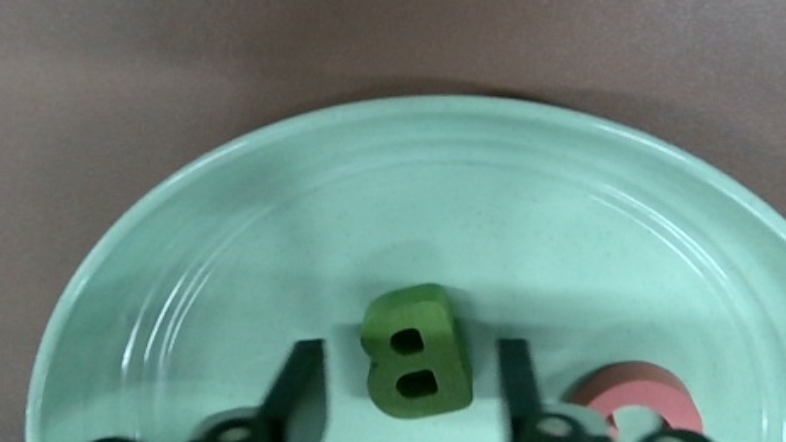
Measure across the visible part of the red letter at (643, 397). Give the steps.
True size: about 2.9 cm
Edges: (568, 401), (690, 396)
Size in pixels = sqrt((690 - 568)^2 + (401 - 396)^2) = 122 px
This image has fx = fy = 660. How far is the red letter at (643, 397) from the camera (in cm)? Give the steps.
Depth = focal length * true size / size in pixels = 660 * 2.9 / 122 = 15.7 cm
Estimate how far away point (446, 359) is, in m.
0.15
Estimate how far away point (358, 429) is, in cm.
16.9
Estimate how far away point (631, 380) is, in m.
0.15
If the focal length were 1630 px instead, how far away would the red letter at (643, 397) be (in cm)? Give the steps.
Depth = focal length * true size / size in pixels = 1630 * 2.9 / 122 = 38.7 cm
